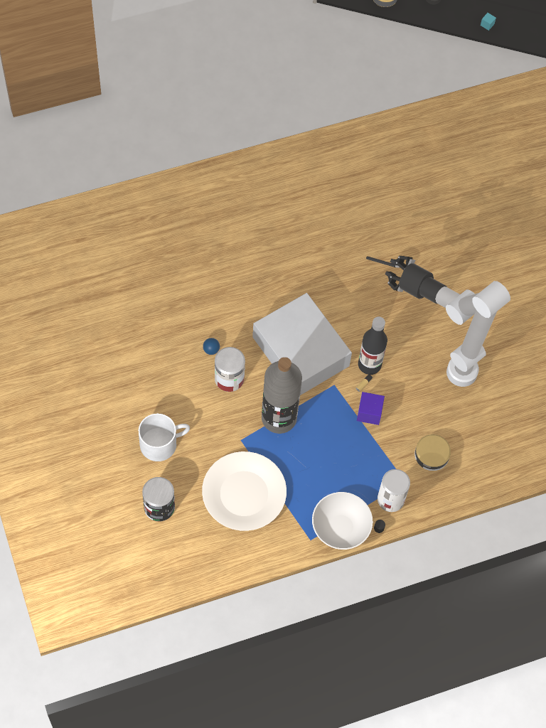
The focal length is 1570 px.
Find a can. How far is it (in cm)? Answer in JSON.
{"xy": [393, 490], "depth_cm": 367.1}
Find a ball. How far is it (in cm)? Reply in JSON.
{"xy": [211, 346], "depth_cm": 390.5}
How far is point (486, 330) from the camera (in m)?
3.677
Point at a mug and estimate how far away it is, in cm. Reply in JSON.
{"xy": [159, 436], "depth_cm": 383.5}
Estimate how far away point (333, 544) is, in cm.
371.7
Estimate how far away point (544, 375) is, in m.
3.950
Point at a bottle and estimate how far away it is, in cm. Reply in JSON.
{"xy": [373, 348], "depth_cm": 380.2}
